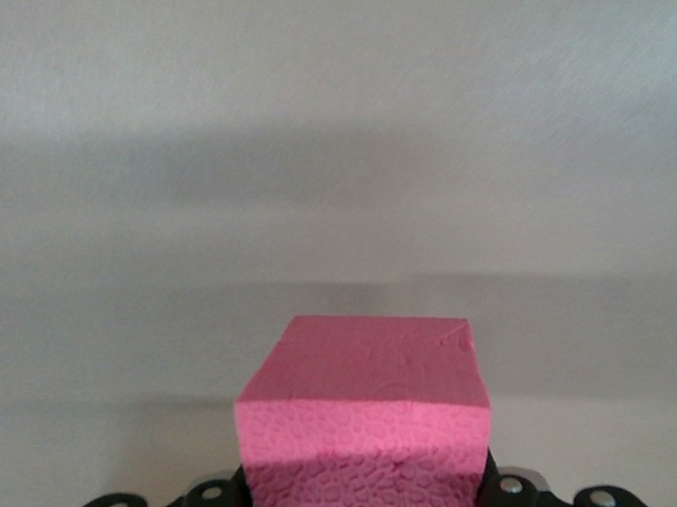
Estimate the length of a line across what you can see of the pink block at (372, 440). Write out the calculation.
True size ≈ 5.6 cm
Edges: (239, 440), (487, 440)
Size in pixels = 487 - 239 = 248 px
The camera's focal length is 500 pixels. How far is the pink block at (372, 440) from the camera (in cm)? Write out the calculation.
Distance = focal length · true size / size in pixels = 500 · 5.6 / 248 = 11.3 cm
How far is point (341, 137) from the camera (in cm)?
21.1
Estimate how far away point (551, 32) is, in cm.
19.6
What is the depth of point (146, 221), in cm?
22.4
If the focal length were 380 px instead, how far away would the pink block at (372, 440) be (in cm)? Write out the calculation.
Distance = focal length · true size / size in pixels = 380 · 5.6 / 248 = 8.6 cm
